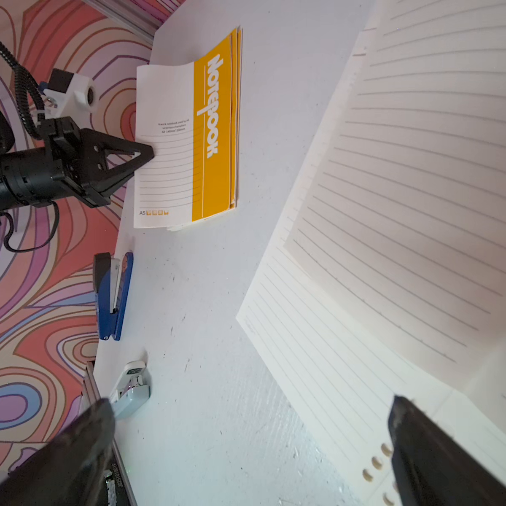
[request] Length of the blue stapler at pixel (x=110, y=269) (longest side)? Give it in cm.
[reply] Roughly 13.7 centimetres
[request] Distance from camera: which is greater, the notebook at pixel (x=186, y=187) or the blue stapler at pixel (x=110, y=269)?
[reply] The blue stapler
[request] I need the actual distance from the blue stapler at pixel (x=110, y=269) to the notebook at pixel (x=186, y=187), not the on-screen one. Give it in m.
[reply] Roughly 0.245 metres
